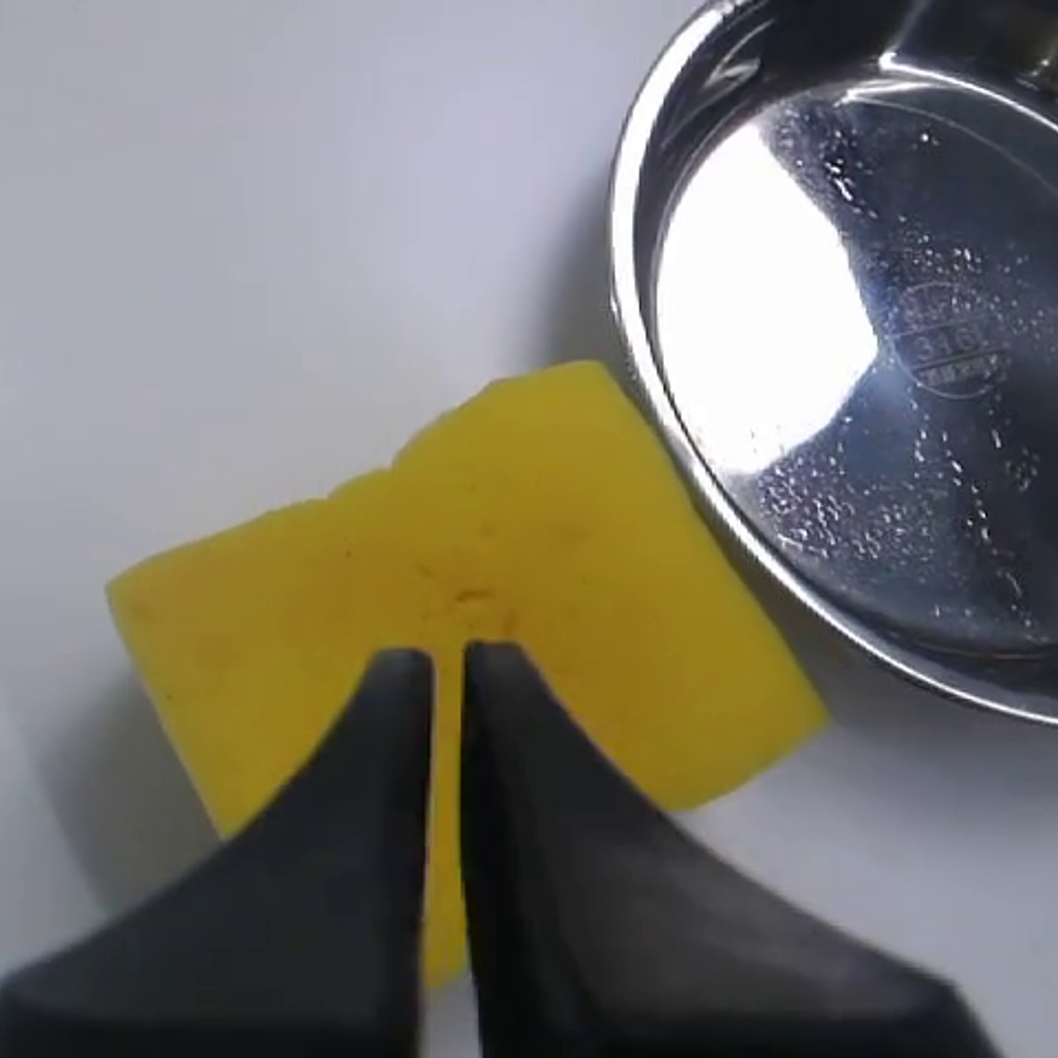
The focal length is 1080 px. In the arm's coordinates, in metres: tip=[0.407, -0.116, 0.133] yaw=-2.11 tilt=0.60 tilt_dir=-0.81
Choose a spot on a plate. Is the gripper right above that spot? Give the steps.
Plate: pixel (631, 247)
Where the gripper would land: (326, 742)
Offset right in the picture ≈ 0.075 m
Offset up in the picture ≈ 0.129 m
Picture right, in the arm's axes = (cos(yaw), sin(yaw)) = (cos(-2.11), sin(-2.11)) = (-0.513, -0.858)
Picture up, in the arm's axes = (-sin(yaw), cos(yaw)) = (0.858, -0.513)
Move = offset right · picture right + offset up · picture up = 0.075 · (-0.513, -0.858) + 0.129 · (0.858, -0.513) = (0.072, -0.131) m
Goal = tip + move = (0.407, -0.116) + (0.072, -0.131) = (0.479, -0.247) m
Length of the move = √(0.072² + (-0.131)²) = 0.149 m
Lined up (within 0.02 m)? 0.149 ≥ 0.02, so no
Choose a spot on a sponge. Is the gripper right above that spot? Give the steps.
Sponge: pixel (620, 598)
Where the gripper would land: (326, 742)
Offset right in the picture ≈ 0.057 m
Offset up in the picture ≈ 0.031 m
Picture right, in the arm's axes = (cos(yaw), sin(yaw)) = (cos(-2.11), sin(-2.11)) = (-0.513, -0.858)
Picture up, in the arm's axes = (-sin(yaw), cos(yaw)) = (0.858, -0.513)
Move = offset right · picture right + offset up · picture up = 0.057 · (-0.513, -0.858) + 0.031 · (0.858, -0.513) = (-0.003, -0.065) m
Goal = tip + move = (0.407, -0.116) + (-0.003, -0.065) = (0.404, -0.181) m
Length of the move = √((-0.003)² + (-0.065)²) = 0.065 m
Lined up (within 0.02 m)? 0.065 ≥ 0.02, so no
